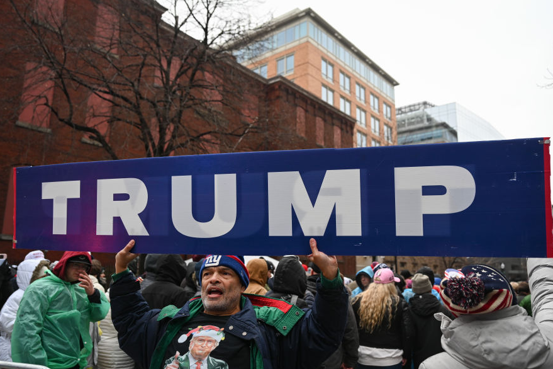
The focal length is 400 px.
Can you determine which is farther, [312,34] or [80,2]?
[312,34]

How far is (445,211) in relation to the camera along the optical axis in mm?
2280

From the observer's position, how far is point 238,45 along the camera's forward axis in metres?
15.0

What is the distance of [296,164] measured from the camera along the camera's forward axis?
99.8 inches

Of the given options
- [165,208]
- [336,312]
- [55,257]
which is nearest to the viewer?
[336,312]

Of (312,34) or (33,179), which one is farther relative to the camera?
(312,34)

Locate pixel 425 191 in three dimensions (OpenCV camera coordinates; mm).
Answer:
(881, 39, 2330)

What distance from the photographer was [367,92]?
162 ft

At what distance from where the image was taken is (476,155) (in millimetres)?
2259

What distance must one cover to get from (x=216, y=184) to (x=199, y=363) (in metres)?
1.11

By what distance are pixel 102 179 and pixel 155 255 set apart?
89.9 inches

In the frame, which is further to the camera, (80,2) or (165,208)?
(80,2)

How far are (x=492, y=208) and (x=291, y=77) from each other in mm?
41501

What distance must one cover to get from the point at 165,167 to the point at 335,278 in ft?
4.70

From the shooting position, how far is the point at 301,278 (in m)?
3.82

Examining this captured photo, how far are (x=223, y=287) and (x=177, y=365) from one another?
486 mm

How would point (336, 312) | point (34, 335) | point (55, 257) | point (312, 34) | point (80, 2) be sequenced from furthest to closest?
point (312, 34) → point (80, 2) → point (55, 257) → point (34, 335) → point (336, 312)

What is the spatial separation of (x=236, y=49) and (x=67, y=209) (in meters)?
13.3

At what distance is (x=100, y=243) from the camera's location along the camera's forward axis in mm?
2846

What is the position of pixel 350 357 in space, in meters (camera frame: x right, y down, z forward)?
(0.86, 2.01, 4.60)

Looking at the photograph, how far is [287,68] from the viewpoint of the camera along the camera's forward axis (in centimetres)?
4246

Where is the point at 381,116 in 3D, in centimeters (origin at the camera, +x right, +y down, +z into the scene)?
(1353, -870, 5096)

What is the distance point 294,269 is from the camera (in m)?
3.76
